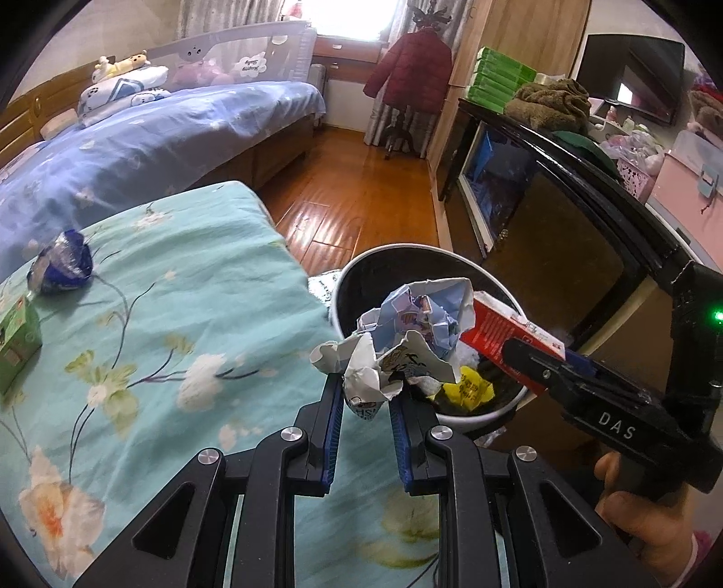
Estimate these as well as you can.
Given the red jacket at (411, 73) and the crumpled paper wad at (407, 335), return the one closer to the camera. The crumpled paper wad.
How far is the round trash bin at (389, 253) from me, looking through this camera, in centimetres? 28.1 centimetres.
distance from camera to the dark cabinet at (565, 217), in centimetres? That's 35.8 centimetres.
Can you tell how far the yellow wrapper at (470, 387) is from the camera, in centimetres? 23.3 centimetres from the camera.
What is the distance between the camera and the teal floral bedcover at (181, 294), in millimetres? 182 millimetres from the camera.
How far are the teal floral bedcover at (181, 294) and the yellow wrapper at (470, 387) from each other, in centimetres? 25.2 centimetres or so.
